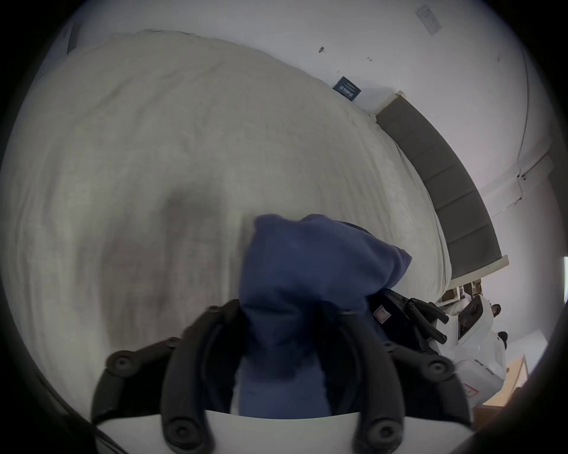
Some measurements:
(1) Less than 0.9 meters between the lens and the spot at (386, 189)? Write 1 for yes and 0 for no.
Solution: 1
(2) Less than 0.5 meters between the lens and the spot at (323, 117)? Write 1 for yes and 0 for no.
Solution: 1
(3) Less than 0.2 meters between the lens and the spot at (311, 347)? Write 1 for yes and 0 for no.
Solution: 1
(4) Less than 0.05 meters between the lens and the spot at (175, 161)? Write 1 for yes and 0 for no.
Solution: 0
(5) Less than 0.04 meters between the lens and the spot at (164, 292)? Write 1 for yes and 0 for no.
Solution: 0
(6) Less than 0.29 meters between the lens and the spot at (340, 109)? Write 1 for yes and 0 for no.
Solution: 0
